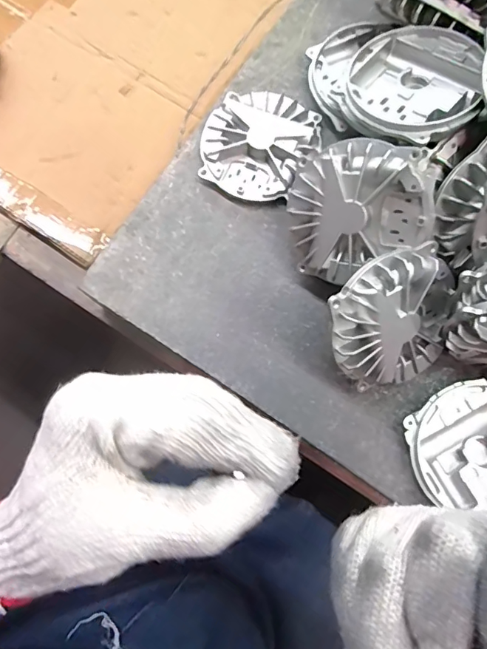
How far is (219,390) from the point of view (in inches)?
8.86

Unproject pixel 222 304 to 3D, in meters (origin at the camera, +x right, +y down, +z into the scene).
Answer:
(-0.019, -0.018, 0.409)

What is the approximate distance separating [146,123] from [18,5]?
0.239m

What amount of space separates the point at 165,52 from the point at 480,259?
17.26 inches

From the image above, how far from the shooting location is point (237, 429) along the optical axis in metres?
0.203

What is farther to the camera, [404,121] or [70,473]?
[404,121]

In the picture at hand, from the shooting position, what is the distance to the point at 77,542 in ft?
0.636

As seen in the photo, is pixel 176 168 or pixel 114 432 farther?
pixel 176 168

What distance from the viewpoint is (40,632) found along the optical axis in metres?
0.406

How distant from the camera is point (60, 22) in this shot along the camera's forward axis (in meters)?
0.578

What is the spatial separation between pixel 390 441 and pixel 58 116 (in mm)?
492

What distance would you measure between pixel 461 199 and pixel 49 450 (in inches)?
13.29

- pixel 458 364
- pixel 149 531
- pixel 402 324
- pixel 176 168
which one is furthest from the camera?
pixel 176 168

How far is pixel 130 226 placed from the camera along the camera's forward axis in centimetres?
43.1

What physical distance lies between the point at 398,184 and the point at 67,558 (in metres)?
0.316

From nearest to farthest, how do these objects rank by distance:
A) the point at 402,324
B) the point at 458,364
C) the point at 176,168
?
the point at 402,324, the point at 458,364, the point at 176,168

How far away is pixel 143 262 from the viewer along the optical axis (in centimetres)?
42.4

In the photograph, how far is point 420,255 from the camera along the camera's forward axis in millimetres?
341

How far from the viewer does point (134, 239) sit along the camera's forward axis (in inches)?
16.89

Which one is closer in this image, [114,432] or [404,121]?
[114,432]

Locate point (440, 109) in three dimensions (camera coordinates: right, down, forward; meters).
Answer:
(0.149, -0.163, 0.359)

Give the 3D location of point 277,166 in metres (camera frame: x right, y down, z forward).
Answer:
(0.031, -0.144, 0.429)

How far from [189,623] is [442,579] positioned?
13.43 inches
